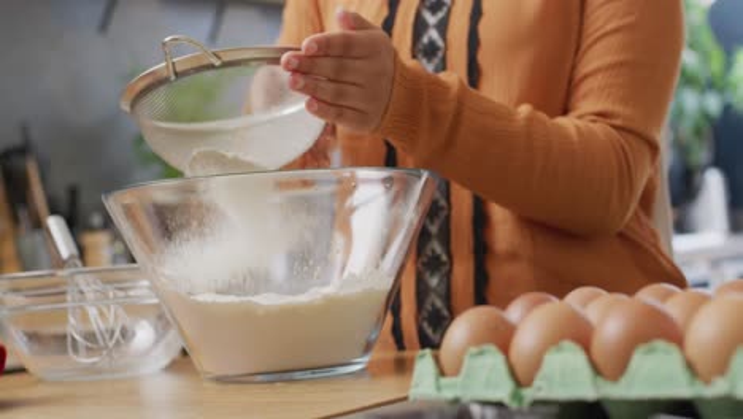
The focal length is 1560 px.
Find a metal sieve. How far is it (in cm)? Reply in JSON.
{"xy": [221, 107], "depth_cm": 141.9}
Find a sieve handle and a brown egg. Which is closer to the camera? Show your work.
Sieve handle: at (186, 42), depth ≈ 122.9 cm
Brown egg: at (629, 334), depth ≈ 84.9 cm
Comparison: 84.9 < 122.9
Answer: brown egg
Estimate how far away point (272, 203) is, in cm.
115.9
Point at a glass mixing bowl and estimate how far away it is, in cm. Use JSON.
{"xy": [275, 264], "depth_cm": 116.6}
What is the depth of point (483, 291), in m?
1.44
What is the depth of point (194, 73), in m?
1.29
